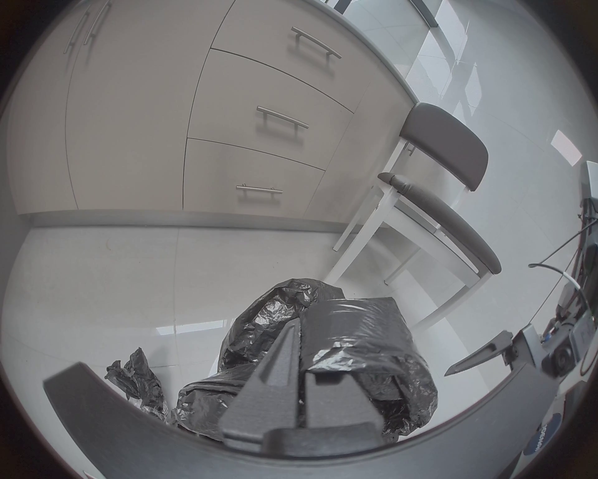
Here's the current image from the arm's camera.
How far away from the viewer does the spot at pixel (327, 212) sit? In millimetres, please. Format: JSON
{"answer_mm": 725}

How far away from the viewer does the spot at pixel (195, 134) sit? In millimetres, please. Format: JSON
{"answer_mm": 311}

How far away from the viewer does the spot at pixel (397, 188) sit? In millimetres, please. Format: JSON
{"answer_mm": 269}

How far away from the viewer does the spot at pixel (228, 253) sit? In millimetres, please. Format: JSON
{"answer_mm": 534}

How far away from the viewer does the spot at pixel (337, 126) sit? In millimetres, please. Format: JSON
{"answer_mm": 450}

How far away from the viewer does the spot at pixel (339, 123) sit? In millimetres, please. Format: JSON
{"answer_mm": 444}

